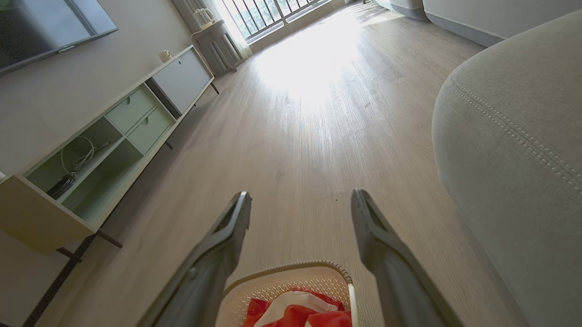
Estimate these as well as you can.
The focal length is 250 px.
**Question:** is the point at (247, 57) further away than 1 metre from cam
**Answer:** Yes.

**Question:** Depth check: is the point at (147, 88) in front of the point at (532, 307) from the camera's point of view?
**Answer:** No.

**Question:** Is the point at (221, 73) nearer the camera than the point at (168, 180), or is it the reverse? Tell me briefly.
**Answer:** Should be the point at (168, 180).

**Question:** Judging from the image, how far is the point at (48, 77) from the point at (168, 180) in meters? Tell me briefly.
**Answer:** Close to 0.91 metres.

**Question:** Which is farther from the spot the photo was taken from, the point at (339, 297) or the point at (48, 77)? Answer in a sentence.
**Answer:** I think the point at (48, 77).

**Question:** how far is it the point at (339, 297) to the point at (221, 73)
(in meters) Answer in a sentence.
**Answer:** My estimate is 3.27 metres.

